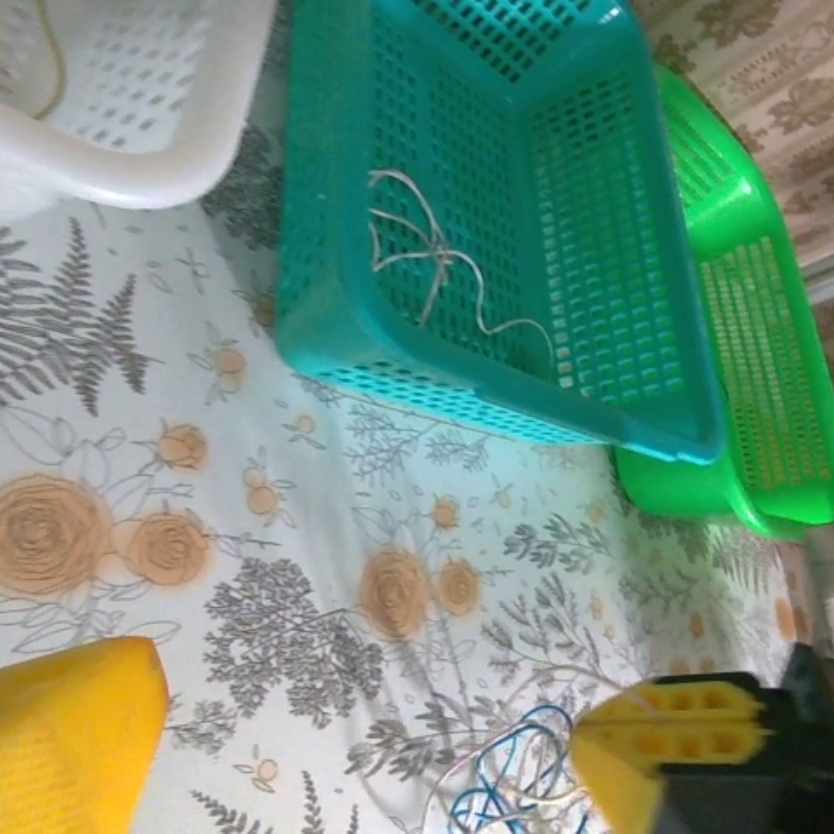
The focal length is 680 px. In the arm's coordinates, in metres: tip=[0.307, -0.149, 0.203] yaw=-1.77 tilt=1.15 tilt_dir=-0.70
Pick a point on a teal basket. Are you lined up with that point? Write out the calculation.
Teal basket: pixel (344, 209)
Going straight down, the gripper lands at: (57, 725)
Error right in the picture ≈ 0.012 m
Error up in the picture ≈ 0.147 m
Picture right, in the arm's axes = (cos(yaw), sin(yaw)) = (cos(-1.77), sin(-1.77)) = (-0.198, -0.980)
Picture up, in the arm's axes = (-sin(yaw), cos(yaw)) = (0.980, -0.198)
Move = error right · picture right + error up · picture up = 0.012 · (-0.198, -0.980) + 0.147 · (0.980, -0.198) = (0.142, -0.041) m
Goal = tip + move = (0.307, -0.149) + (0.142, -0.041) = (0.449, -0.190) m
Distance to move = √(0.142² + (-0.041)²) = 0.148 m
Lined up (within 0.02 m)? 0.148 ≥ 0.02, so no
